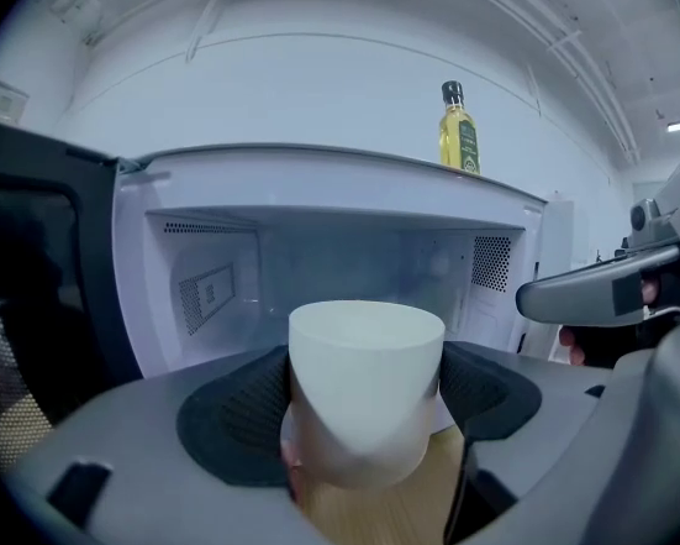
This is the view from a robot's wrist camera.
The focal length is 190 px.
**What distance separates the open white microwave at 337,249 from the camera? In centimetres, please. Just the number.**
35.9

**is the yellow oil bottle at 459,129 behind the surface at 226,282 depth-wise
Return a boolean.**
false

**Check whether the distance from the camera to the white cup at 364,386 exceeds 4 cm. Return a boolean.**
true

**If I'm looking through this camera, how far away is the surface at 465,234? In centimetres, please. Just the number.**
19.1

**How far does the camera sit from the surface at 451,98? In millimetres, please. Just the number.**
178

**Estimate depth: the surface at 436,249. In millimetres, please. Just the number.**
248

